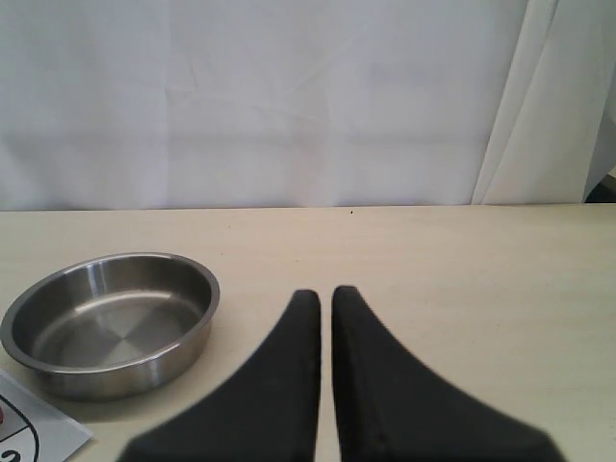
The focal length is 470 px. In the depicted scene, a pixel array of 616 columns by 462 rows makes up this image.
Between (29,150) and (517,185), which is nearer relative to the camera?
(29,150)

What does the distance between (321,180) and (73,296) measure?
15.01 inches

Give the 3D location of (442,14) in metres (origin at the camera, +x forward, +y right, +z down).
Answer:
(0.622, 0.176, -0.258)

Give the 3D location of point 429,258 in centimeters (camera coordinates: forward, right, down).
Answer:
(60.1, 15.6, 5.7)

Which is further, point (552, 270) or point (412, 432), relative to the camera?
point (552, 270)

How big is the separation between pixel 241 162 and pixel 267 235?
12.5cm

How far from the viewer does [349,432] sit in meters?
0.080

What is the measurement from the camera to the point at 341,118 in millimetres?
679

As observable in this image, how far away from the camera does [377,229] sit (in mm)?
673

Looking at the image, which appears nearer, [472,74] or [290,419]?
[290,419]

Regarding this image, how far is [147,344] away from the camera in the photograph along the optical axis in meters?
0.435

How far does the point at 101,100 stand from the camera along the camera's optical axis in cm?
63.4

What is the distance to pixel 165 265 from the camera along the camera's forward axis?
0.497m

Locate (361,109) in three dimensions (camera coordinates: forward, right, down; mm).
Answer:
(674, 78, -148)

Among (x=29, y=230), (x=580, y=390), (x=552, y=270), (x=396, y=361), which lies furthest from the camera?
(x=29, y=230)

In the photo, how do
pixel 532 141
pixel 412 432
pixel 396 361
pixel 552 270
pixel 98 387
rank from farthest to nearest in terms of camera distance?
pixel 532 141 > pixel 552 270 > pixel 98 387 > pixel 396 361 > pixel 412 432

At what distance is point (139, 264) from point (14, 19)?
1.138ft

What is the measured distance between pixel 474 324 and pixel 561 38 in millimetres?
418

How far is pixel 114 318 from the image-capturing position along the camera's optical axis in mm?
468

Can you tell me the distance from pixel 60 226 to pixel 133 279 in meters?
0.221

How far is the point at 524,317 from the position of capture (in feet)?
1.618

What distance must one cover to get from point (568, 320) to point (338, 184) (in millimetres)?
360

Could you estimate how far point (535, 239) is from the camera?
0.663m
